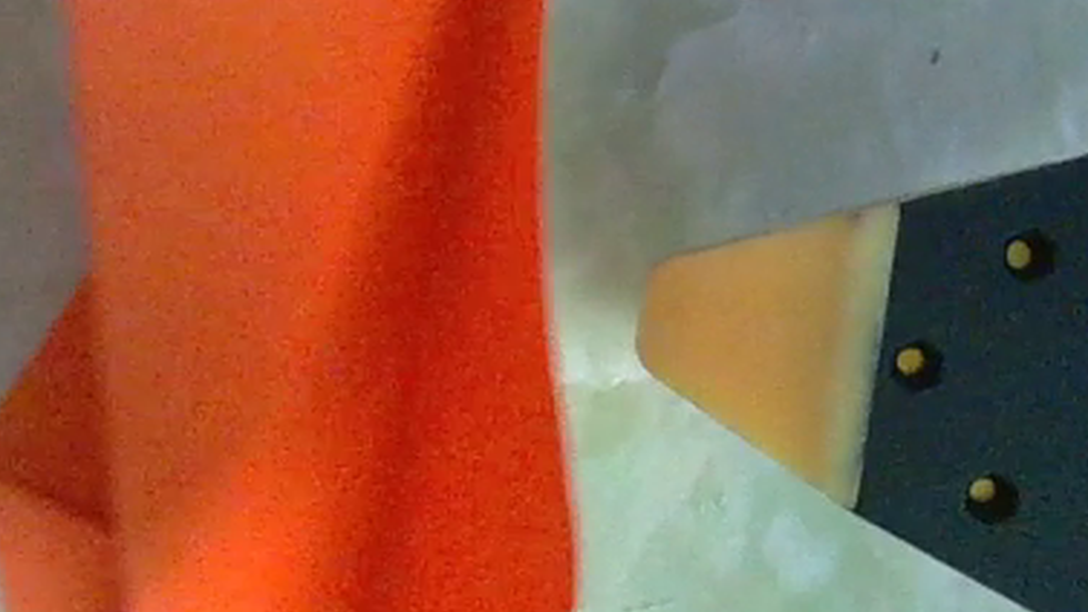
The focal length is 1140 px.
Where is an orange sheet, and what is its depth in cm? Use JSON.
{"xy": [321, 500], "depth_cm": 14.4}
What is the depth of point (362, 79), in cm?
14.3
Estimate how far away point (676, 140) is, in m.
0.193
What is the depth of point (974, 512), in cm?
13.1
